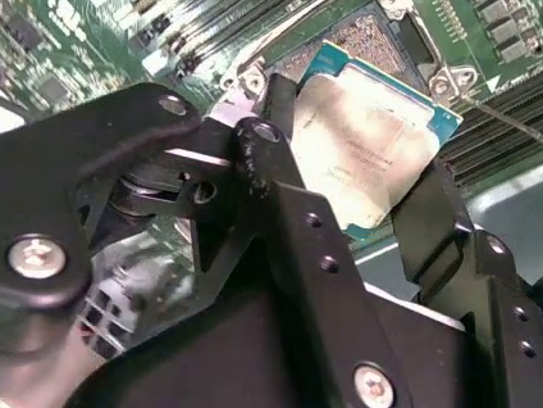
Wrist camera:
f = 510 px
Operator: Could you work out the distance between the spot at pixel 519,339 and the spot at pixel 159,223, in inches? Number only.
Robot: 9.1
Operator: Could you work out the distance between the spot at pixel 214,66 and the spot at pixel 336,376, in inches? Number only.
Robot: 7.6
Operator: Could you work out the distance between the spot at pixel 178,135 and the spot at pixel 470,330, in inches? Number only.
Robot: 2.7
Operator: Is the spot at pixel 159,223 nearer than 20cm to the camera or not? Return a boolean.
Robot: False
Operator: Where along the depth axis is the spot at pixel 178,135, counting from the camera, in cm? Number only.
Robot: 10.4
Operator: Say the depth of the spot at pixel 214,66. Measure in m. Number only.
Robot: 0.232
